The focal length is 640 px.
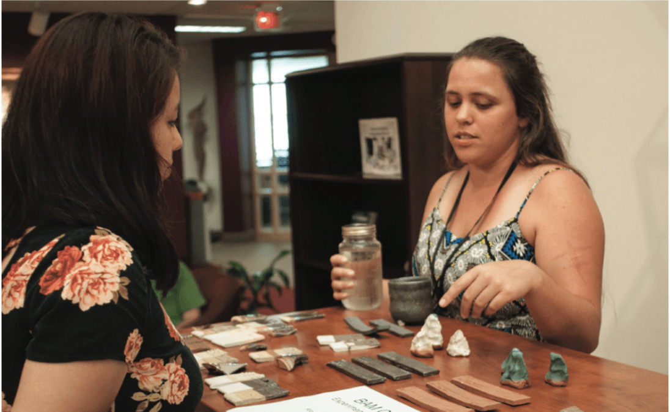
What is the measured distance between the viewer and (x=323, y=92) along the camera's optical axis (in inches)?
118

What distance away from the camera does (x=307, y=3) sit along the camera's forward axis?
6.89 meters

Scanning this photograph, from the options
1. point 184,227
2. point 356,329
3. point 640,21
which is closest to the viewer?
point 356,329

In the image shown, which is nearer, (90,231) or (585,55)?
(90,231)

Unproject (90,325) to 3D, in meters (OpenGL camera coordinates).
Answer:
(-0.29, -0.14, -0.77)

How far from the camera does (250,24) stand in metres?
8.54

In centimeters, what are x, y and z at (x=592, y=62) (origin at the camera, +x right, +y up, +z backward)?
(91, 51, -227)

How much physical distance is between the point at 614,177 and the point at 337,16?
186cm

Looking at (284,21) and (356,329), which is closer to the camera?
(356,329)

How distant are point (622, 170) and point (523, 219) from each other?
2.86 feet

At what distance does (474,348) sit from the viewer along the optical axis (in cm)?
127

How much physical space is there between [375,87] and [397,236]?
693 mm

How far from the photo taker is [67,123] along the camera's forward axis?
86 cm

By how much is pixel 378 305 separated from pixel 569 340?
48 centimetres

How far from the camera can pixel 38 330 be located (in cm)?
76

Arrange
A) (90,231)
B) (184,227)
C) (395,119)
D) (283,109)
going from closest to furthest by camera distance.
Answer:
(90,231) → (395,119) → (184,227) → (283,109)

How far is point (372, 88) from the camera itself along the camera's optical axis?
9.77 feet

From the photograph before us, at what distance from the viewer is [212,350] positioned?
132 cm

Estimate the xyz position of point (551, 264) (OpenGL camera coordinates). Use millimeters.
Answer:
(495, -135, -1467)

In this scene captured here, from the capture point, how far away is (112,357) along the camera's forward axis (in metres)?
0.79

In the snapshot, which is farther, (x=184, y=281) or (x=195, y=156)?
(x=195, y=156)

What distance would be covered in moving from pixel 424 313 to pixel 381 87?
65.4 inches

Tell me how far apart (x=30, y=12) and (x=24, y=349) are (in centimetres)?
728
